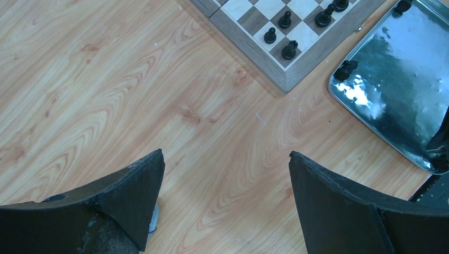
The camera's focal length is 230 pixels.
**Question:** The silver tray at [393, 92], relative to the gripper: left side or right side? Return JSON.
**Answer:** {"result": "right"}

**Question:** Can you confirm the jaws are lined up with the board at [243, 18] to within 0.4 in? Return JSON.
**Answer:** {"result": false}

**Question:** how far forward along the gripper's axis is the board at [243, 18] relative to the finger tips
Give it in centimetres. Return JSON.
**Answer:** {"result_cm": 22}

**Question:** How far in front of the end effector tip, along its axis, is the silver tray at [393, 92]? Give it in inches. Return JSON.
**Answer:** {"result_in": 6}

